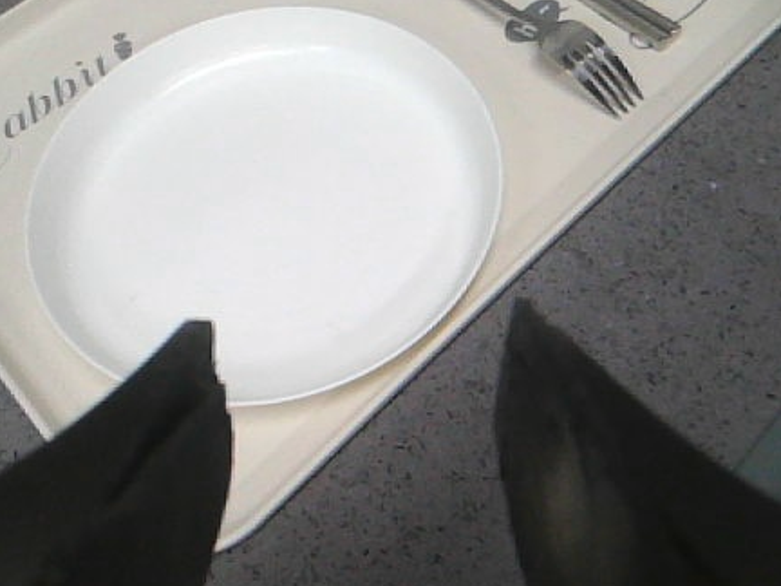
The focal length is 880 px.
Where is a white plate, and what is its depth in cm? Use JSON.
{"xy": [279, 176], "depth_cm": 36.5}
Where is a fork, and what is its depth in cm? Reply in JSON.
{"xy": [572, 44], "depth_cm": 37.2}
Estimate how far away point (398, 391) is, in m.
0.307
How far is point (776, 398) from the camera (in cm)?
29.5
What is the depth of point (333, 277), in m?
0.335
